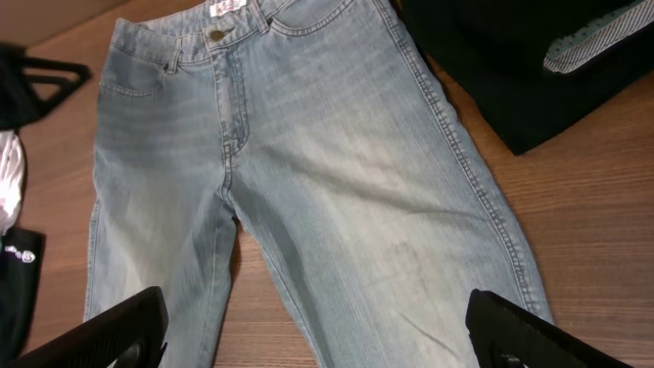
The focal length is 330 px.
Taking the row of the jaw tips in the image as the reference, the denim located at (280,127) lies above it.
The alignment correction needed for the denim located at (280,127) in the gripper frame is 5 cm to the left and 3 cm down.
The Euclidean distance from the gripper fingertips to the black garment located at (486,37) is 28 cm.
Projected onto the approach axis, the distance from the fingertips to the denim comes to 30 cm.
